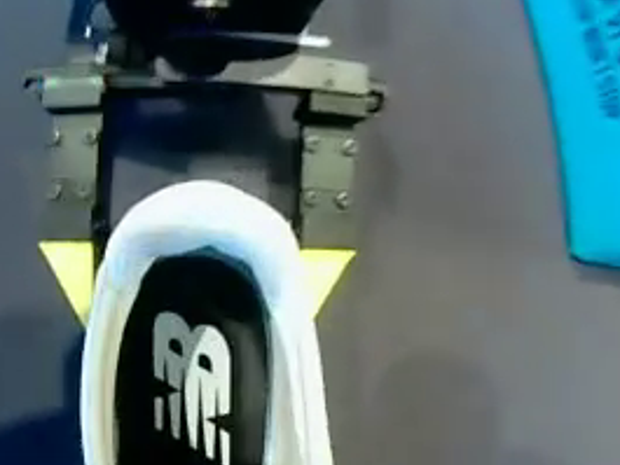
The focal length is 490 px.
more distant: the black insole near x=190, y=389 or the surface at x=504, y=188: surface at x=504, y=188
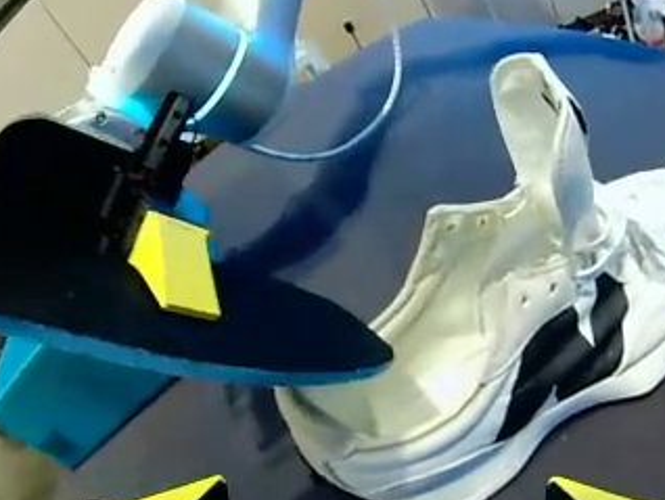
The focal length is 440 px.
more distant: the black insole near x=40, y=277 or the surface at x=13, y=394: surface at x=13, y=394
